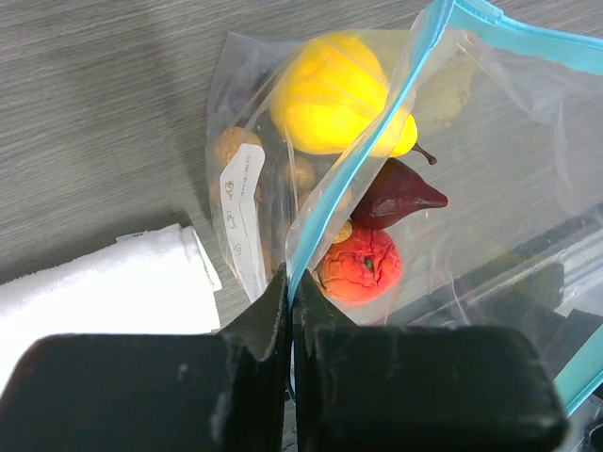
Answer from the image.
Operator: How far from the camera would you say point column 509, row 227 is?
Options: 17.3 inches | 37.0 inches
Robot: 17.3 inches
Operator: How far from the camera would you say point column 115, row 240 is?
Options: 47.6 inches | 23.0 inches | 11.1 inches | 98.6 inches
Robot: 11.1 inches
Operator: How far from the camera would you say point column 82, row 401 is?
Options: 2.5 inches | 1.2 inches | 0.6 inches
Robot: 1.2 inches
